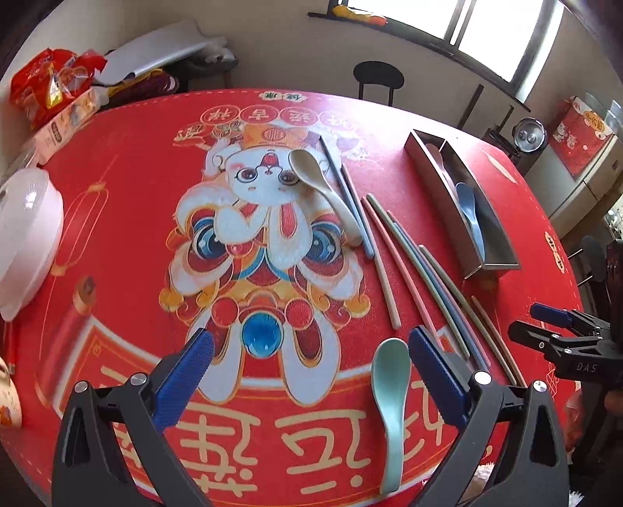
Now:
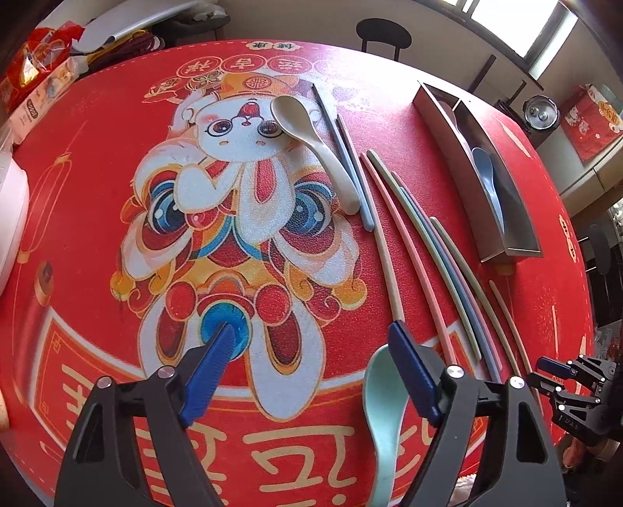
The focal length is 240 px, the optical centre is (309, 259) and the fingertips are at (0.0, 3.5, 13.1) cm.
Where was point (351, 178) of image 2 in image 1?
[355, 217]
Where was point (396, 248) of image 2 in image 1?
[392, 270]
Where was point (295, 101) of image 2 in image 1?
[308, 154]
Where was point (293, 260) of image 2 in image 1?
[313, 281]
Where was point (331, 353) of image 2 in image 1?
[344, 350]
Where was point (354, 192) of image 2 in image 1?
[357, 229]
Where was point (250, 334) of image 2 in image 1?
[282, 336]
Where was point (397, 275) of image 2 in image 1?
[393, 291]
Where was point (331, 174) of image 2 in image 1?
[339, 215]
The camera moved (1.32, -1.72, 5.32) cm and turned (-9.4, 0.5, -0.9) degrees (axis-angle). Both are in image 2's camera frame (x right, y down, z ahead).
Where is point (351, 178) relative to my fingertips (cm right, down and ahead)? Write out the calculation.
Same point in image 1: (355, 217)
Lens distortion: small
Without the rotation = (355, 217) rotated by (9.4, -0.5, 0.9) degrees = (356, 176)
Shift in x = 356 - 351 = 5 px, too small to triangulate
Depth ≈ 19.9 cm
Right of the camera ≈ 3.7 cm
Down from the camera ≈ -7.1 cm
Offset = (right, down, depth) - fingertips = (3.7, -7.1, 19.9) - (0.0, 3.5, 13.1) = (3.7, -10.6, 6.8) cm
Is that point where the fingertips would close? no
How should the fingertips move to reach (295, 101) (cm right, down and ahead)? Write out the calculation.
Same point in image 1: (308, 154)
Lens distortion: too large to triangulate
Depth ≈ 21.0 cm
Right of the camera ≈ -1.4 cm
Down from the camera ≈ -16.4 cm
Offset = (right, down, depth) - fingertips = (-1.4, -16.4, 21.0) - (0.0, 3.5, 13.1) = (-1.4, -19.9, 7.9) cm
Is that point where the fingertips would close? no
